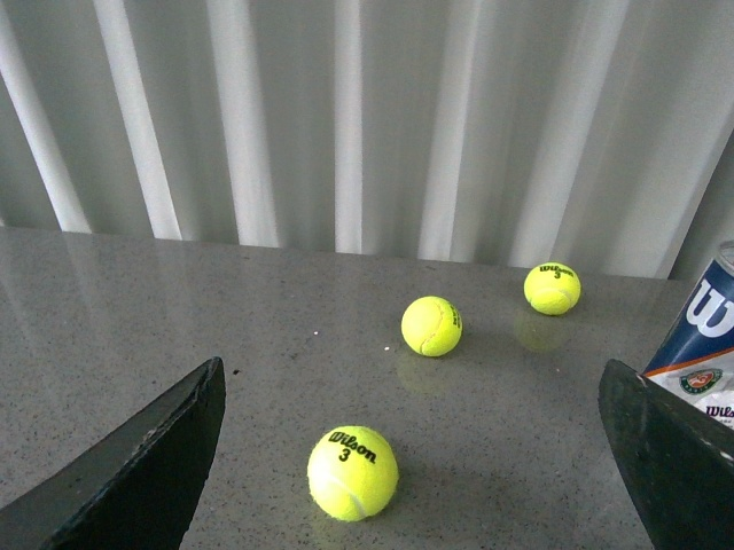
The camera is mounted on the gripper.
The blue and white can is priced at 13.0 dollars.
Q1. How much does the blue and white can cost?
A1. The blue and white can costs 13.0 dollars.

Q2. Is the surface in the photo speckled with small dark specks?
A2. Yes, the grey surface has small dark specks on it.

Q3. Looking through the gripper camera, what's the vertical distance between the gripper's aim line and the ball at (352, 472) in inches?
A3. Down 8.3 inches.

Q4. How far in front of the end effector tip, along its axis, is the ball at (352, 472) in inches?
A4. 5.4 inches.

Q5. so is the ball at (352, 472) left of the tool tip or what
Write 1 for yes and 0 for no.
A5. 1

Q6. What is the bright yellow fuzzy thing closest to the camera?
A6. A tennis ball

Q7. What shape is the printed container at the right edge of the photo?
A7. It is shaped like a cylinder.

